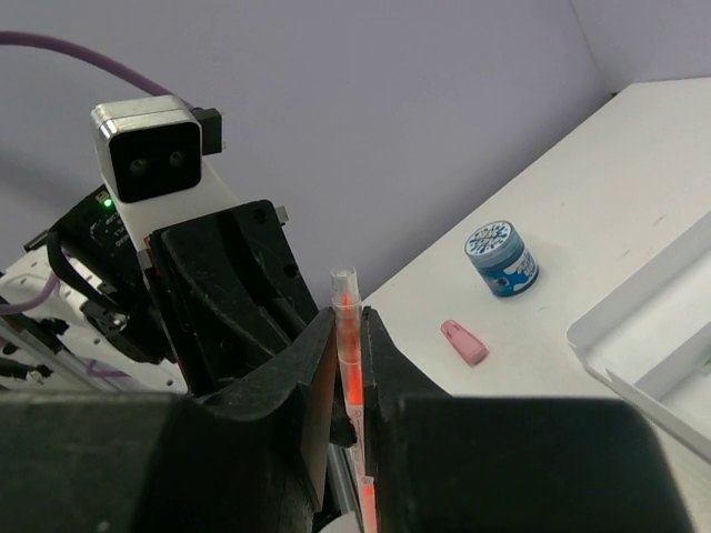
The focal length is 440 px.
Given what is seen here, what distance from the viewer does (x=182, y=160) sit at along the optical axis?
0.21 meters

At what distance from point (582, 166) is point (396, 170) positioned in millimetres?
290

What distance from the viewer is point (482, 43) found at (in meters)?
0.72

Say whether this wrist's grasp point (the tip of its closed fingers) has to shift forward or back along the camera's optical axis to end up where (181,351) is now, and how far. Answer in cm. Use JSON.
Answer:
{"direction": "forward", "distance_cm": 6.4}

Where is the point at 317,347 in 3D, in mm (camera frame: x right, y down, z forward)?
(-12, 20, 107)

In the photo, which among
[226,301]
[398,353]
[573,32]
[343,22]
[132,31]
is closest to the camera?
[398,353]

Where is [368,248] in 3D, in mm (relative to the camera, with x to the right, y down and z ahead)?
(5, -27, 777)

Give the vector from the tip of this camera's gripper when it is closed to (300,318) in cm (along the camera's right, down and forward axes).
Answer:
(-2.4, 0.6, 5.1)

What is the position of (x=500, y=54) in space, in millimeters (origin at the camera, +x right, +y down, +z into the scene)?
(228, -351, 729)

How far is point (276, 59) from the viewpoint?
65.0 centimetres

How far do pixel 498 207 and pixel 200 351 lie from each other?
59.4 centimetres

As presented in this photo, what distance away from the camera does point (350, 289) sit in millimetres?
144

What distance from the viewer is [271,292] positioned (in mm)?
206

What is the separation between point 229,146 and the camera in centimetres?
67.1

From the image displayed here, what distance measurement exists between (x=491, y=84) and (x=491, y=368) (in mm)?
508

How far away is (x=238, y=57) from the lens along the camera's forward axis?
0.64 meters

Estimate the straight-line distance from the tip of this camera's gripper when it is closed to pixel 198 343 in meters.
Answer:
0.09

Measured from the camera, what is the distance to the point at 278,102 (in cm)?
66.9

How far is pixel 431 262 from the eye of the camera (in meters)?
0.70

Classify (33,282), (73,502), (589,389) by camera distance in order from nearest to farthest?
(73,502)
(589,389)
(33,282)

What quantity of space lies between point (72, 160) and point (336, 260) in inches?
16.63

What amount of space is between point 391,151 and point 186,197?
555mm

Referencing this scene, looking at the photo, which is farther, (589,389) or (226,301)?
(589,389)

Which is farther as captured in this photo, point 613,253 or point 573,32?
point 573,32

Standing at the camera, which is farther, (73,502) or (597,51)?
(597,51)

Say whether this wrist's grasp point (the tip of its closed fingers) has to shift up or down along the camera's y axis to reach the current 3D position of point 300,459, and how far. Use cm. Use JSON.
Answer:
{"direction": "down", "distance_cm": 1.7}

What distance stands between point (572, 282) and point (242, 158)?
503 mm
